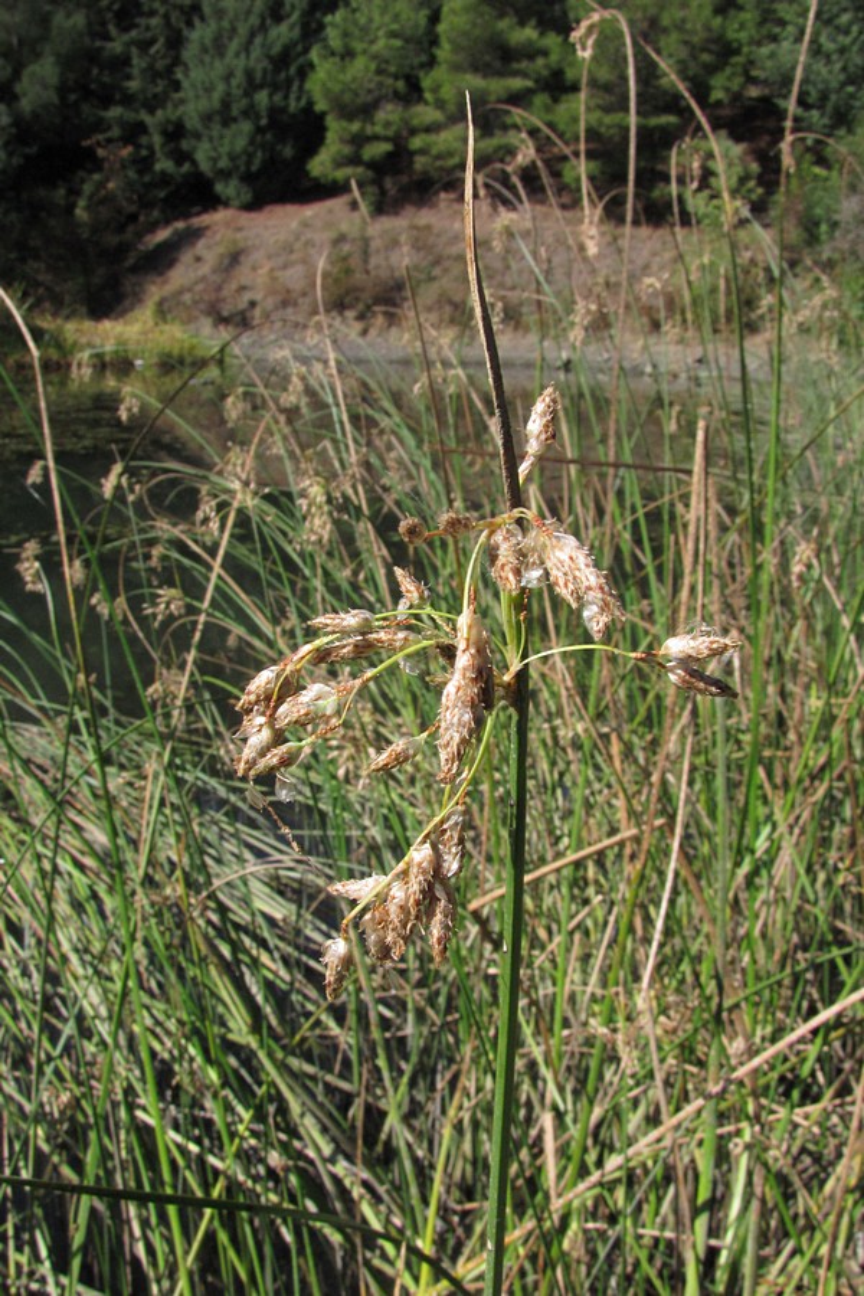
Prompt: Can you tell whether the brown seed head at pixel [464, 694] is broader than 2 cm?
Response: no

